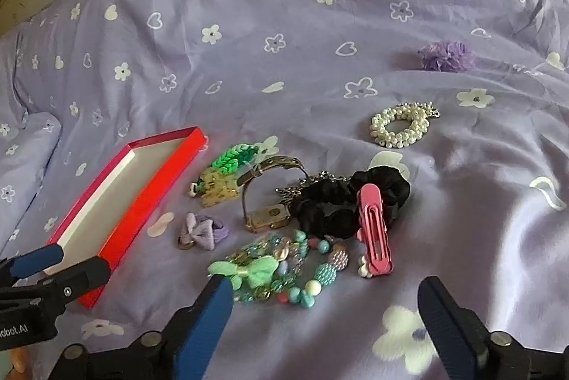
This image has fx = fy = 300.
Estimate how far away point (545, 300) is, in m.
0.129
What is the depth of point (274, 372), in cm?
14.2
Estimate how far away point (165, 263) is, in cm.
24.3
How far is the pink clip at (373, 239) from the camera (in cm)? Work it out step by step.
Real size ≈ 5.9 cm
Edges: (368, 183), (377, 275)
Size in the image = sqrt((377 - 368)^2 + (275 - 183)^2) = 92 px
Depth = focal length * real size / size in the image = 300 * 5.9 / 92 = 19.2 cm
